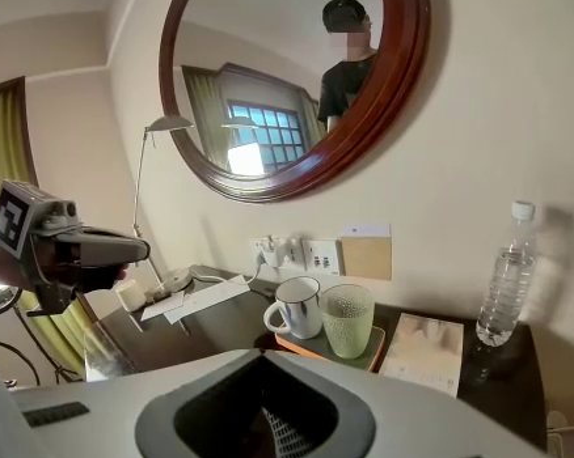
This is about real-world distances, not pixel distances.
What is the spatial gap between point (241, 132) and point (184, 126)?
141mm

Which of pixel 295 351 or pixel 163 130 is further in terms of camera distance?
pixel 163 130

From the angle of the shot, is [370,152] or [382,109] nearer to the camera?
[382,109]

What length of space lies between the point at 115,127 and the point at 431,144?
1.628 m

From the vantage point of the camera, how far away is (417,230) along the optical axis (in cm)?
31.8

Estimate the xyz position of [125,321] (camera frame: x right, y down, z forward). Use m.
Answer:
(-0.538, 0.303, 0.488)

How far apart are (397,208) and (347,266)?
162mm

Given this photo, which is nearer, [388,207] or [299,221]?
[388,207]

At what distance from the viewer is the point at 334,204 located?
0.398 m

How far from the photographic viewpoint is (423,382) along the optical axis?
19.5cm

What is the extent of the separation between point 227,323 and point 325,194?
1.222 ft

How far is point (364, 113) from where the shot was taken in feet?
0.934

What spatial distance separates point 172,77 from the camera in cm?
54.3

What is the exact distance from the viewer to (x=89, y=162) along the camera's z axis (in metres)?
0.866

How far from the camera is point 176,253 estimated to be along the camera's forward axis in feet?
3.390

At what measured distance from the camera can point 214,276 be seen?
2.252 feet

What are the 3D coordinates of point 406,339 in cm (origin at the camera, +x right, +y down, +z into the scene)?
(20.0, 17.4, 27.2)

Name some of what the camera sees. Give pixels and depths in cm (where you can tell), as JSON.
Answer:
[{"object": "glass", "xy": [350, 318]}, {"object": "mug", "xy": [296, 304], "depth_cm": 28.9}]
